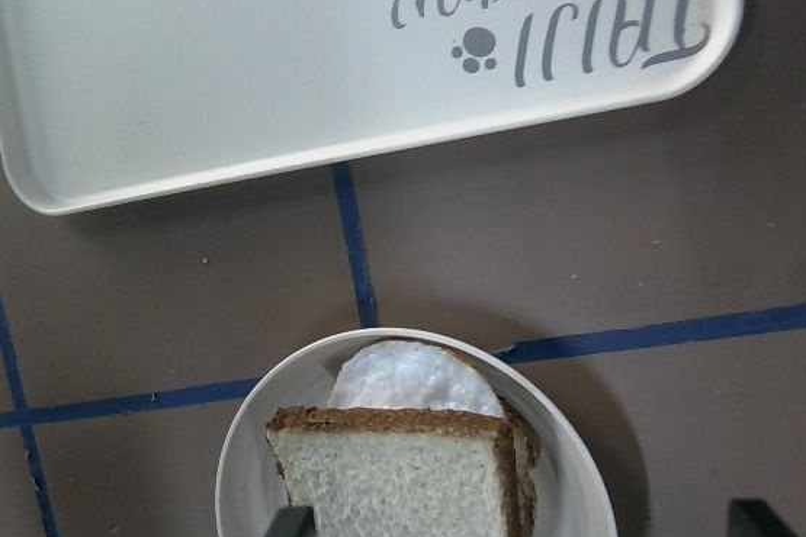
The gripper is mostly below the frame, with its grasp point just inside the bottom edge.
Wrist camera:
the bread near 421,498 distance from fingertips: 130 mm
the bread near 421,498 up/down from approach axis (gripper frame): 49 mm down
